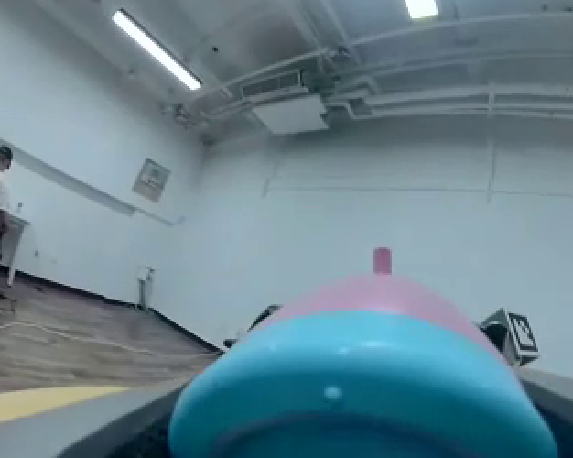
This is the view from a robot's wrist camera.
Question: Along the viewing direction, how far away is the spot at pixel <572, 54>? No need to be exact.
Answer: Around 1.5 meters.

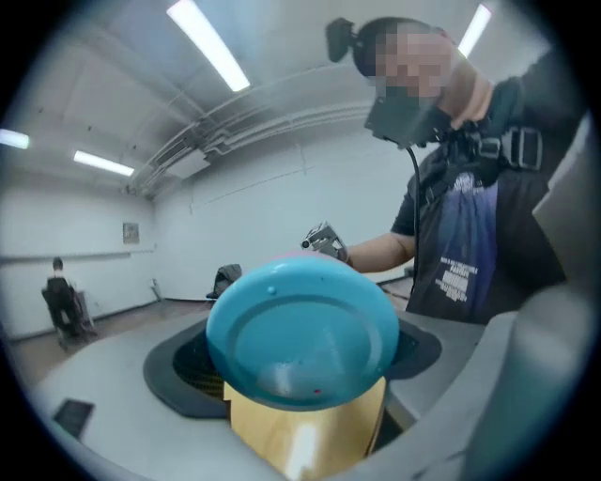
Question: Along the viewing direction, how far away is the spot at pixel <250, 206>? No need to be exact.
Answer: Around 2.6 meters.

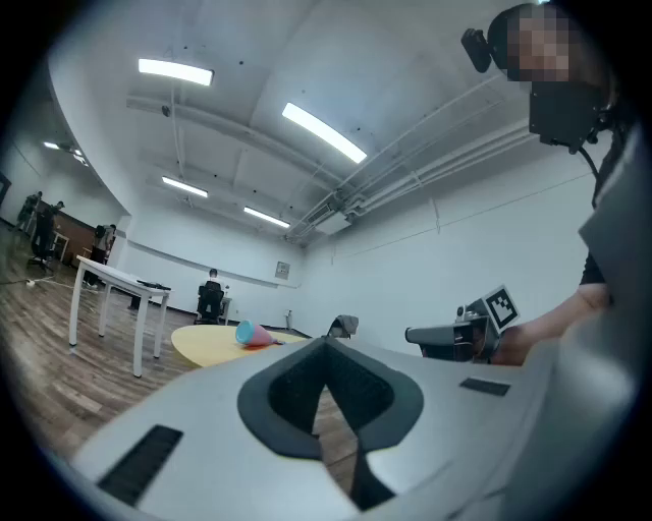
Question: Along the viewing direction, how far away is the spot at pixel <422, 164>? No need to be exact.
Answer: Around 2.5 meters.

